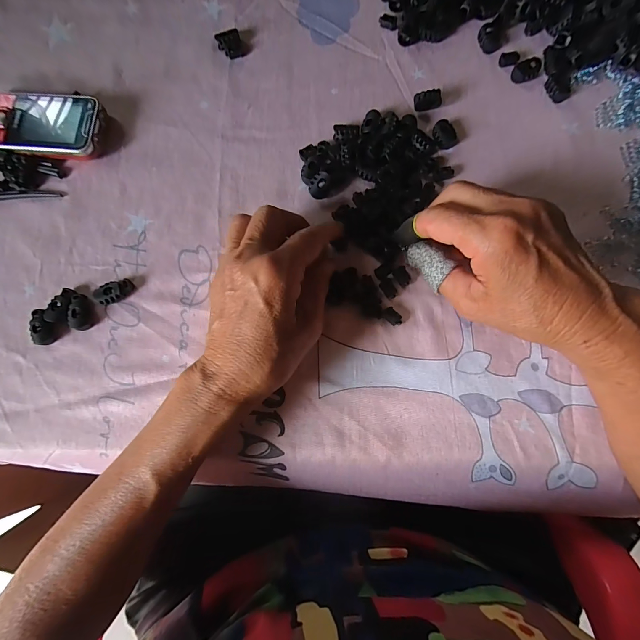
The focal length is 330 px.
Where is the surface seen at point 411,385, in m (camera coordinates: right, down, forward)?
(0.069, 0.049, 0.247)

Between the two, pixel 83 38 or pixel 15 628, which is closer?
pixel 15 628

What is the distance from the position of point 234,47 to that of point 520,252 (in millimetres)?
305

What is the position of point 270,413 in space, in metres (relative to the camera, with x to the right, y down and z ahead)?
(-0.037, 0.070, 0.248)

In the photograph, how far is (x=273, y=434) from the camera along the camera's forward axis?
0.803ft

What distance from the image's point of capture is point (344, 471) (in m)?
0.24

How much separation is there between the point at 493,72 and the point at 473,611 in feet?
1.31

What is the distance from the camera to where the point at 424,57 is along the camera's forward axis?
0.29 meters

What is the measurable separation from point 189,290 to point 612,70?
1.293 ft

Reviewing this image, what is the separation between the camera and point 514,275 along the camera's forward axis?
0.19 metres

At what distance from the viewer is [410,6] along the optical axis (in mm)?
292

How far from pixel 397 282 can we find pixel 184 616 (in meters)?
0.30

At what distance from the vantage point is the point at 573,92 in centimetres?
27.8

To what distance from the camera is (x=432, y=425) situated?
0.790 feet

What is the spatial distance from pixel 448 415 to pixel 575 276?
0.396 feet

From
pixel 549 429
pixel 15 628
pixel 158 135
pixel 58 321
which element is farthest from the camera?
pixel 158 135

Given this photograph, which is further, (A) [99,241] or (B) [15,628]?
(A) [99,241]

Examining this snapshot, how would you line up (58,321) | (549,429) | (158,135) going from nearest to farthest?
(549,429) → (58,321) → (158,135)

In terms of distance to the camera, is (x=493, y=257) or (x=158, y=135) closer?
(x=493, y=257)

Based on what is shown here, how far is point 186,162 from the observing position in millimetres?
285

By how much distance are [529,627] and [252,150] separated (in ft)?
1.23

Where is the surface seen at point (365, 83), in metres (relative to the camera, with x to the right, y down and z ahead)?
(0.040, -0.208, 0.290)

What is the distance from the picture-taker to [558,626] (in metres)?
0.19
